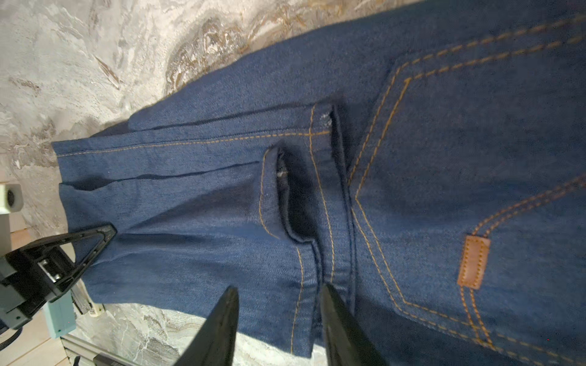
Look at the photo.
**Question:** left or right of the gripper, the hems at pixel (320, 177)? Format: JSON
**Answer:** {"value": "right"}

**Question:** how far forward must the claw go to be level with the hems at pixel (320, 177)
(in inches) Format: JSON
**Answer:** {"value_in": 3}

